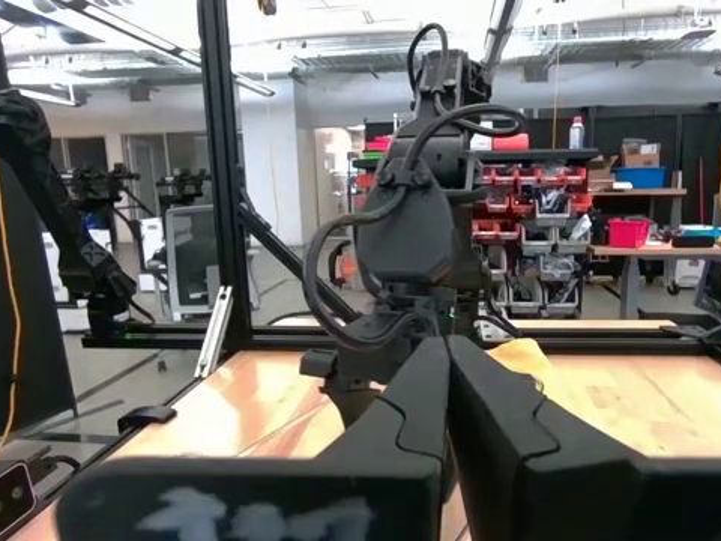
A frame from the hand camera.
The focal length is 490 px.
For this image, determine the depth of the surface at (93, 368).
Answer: Around 305 centimetres
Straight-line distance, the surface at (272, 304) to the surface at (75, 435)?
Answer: Around 175 centimetres
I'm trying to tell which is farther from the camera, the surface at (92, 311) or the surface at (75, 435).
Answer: The surface at (75, 435)
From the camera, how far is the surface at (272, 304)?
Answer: Around 384 centimetres
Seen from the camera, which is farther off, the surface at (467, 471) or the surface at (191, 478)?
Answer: The surface at (467, 471)
